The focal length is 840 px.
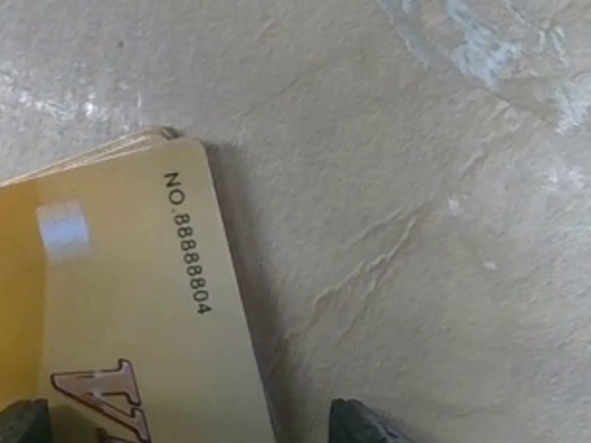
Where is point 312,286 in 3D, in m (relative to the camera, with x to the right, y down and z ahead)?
(0.003, 0.012, 0.151)

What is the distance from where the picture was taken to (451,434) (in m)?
0.15

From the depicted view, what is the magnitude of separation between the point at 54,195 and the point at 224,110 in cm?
3.4

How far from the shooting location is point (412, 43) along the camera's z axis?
147 millimetres

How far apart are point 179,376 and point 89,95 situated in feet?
0.18

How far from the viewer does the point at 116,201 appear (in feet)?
0.47

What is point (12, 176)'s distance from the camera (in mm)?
155

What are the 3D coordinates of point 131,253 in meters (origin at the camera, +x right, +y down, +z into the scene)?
(-0.029, 0.006, 0.143)

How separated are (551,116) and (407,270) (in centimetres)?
3.5

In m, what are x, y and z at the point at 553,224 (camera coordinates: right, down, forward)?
(0.043, 0.001, 0.147)

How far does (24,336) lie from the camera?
14.6 centimetres

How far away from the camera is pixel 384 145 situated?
0.15 meters

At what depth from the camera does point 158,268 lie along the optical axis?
0.470 ft

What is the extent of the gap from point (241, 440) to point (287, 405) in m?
0.01

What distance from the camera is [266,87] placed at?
0.15m

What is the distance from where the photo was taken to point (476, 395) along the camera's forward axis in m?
0.15

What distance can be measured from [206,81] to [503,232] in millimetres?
58

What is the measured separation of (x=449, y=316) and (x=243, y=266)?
0.123 ft
